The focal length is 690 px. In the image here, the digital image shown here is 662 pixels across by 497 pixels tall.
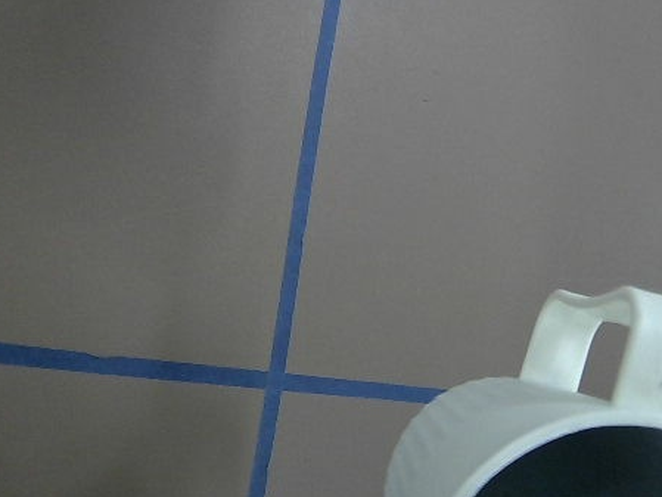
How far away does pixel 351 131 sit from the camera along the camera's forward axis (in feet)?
1.36

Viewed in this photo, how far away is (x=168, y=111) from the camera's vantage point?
0.37 metres

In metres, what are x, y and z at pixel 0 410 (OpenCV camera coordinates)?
(-0.158, 0.078, 0.340)

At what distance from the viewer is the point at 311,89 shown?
0.41 meters

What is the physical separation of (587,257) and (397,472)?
34.4 centimetres

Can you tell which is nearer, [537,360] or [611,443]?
[611,443]

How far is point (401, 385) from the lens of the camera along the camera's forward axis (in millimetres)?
428

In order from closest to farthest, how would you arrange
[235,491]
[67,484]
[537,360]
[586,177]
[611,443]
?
[611,443] → [537,360] → [67,484] → [235,491] → [586,177]

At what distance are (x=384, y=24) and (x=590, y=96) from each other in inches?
6.87

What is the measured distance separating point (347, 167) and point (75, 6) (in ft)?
0.56

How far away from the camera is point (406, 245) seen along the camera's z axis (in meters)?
0.43

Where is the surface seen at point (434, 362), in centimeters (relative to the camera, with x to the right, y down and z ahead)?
(6.6, 7.2, 43.8)

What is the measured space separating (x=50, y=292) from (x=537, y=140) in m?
0.33

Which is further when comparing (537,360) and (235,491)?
(235,491)

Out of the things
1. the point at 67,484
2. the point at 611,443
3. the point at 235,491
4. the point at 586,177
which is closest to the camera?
the point at 611,443

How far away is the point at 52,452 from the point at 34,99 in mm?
175

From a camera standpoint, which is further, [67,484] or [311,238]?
[311,238]

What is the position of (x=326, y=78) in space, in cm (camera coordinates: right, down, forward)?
(-0.3, -10.2, 40.9)

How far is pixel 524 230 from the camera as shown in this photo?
468mm

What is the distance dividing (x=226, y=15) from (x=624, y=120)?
1.013 ft

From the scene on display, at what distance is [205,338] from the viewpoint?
0.38 meters

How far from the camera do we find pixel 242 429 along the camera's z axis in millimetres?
387

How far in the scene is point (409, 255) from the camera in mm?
431
